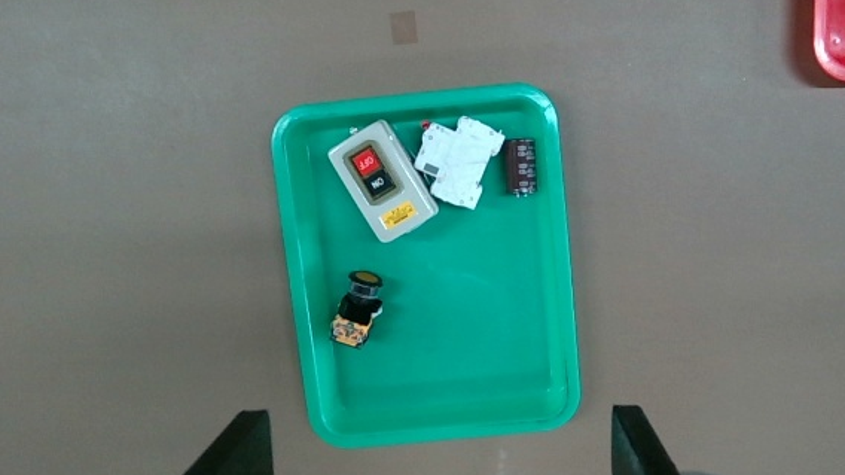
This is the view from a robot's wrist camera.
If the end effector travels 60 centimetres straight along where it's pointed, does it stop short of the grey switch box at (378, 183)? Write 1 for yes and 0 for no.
0
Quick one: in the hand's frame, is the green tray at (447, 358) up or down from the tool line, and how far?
0.13 metres down
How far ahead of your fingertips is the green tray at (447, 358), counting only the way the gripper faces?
roughly 0.40 metres
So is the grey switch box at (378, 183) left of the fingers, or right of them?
left
